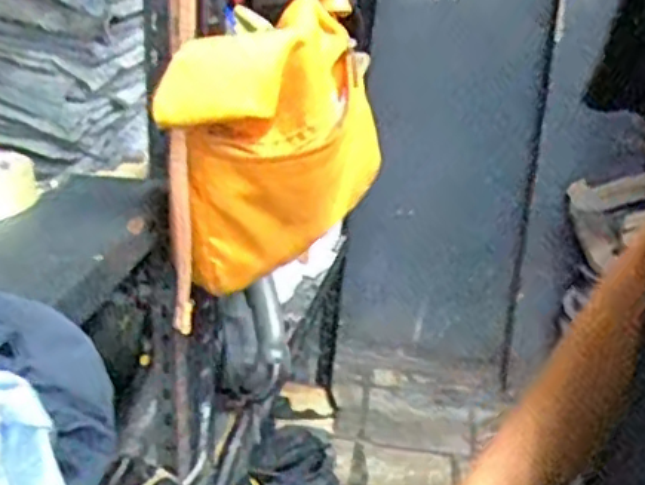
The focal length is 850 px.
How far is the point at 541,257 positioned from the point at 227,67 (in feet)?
6.585

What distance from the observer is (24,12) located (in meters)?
0.637

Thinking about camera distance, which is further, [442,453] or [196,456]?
[442,453]

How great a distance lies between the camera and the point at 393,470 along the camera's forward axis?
2.206 meters

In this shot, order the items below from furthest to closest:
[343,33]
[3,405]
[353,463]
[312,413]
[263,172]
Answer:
[353,463], [312,413], [343,33], [263,172], [3,405]

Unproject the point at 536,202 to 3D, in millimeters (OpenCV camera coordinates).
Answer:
(585, -110, 2334)

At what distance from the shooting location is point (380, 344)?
8.870ft

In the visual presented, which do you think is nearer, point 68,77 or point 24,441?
point 24,441

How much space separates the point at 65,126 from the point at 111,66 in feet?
0.204

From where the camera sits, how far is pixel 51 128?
680 millimetres

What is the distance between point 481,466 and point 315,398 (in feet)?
3.706

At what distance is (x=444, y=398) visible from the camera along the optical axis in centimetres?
261.8

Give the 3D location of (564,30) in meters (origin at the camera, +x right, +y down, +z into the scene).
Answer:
(0.622, -0.546, 2.193)

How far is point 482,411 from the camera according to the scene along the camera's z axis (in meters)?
2.610

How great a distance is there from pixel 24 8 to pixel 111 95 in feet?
0.306

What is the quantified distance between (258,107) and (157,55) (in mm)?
105

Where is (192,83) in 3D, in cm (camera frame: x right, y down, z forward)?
(-7.7, -9.4, 50.0)

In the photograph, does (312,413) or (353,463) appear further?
(353,463)

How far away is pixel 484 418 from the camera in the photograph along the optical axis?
2586 mm

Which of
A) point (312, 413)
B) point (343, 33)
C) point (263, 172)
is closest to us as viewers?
point (263, 172)

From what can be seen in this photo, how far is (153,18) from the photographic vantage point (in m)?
0.583

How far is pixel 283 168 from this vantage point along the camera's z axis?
0.568 m

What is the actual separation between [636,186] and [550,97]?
332mm
